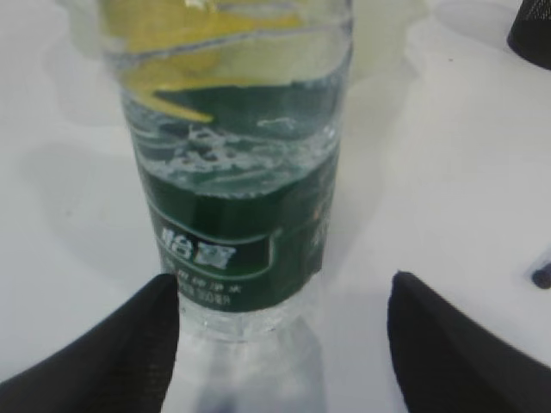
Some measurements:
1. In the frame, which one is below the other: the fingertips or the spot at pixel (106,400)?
the spot at pixel (106,400)
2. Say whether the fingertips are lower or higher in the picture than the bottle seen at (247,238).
lower
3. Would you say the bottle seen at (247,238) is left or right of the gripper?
left
